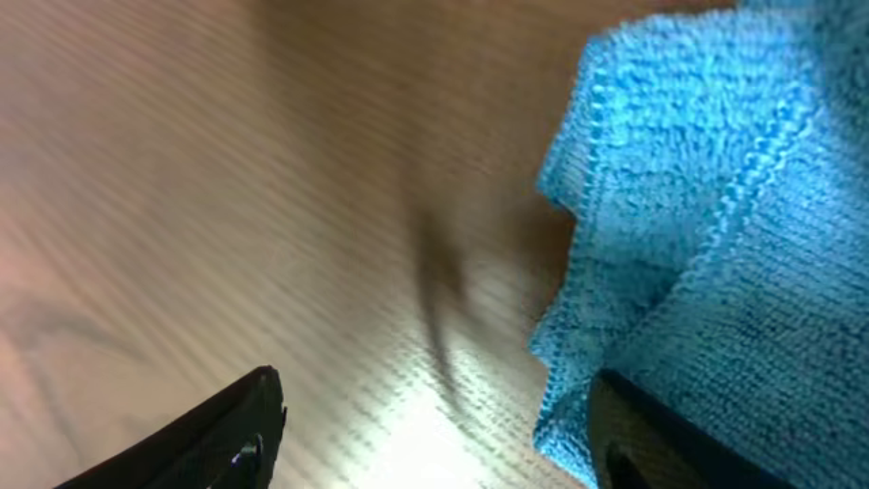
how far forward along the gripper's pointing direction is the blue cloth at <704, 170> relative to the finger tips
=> around 0.020 m
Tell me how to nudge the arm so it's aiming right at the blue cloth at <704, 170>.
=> 0.058 m to the right, then 0.046 m up
